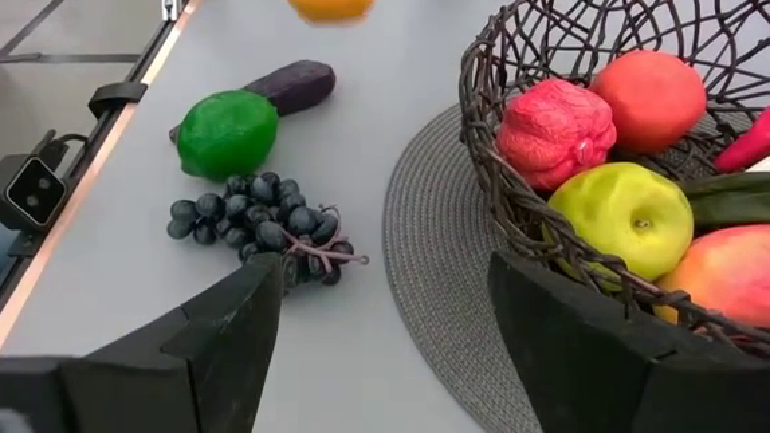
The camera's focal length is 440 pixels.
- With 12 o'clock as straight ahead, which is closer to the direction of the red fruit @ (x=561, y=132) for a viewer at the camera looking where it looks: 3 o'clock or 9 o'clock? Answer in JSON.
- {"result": "3 o'clock"}
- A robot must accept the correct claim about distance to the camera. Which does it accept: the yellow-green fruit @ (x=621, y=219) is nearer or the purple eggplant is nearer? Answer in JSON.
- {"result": "the yellow-green fruit is nearer"}
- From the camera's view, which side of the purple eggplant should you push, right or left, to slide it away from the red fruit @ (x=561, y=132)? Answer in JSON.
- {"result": "right"}
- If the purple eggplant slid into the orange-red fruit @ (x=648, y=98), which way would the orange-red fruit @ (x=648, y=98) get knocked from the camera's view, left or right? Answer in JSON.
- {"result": "right"}
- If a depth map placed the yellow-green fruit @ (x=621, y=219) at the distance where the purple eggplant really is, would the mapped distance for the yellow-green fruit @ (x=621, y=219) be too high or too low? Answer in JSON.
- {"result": "too high"}
